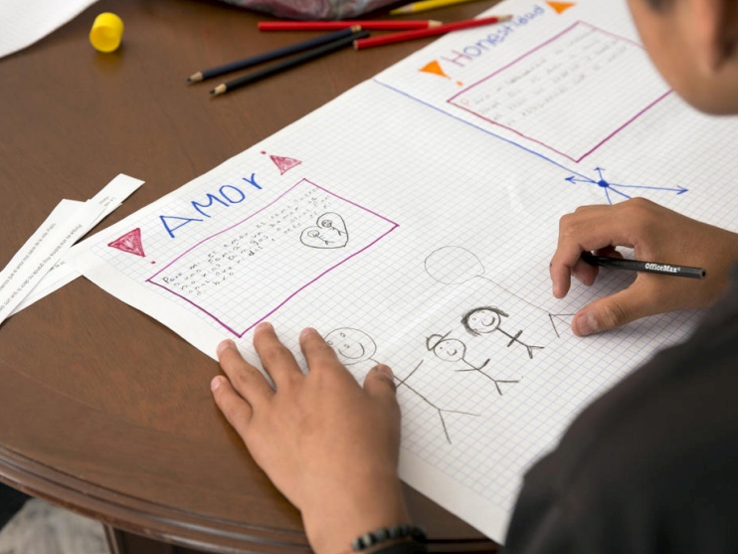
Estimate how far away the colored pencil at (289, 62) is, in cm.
102.1
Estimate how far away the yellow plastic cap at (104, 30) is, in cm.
102.9
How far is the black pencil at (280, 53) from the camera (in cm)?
102.8
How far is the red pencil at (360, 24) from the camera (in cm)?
107.4
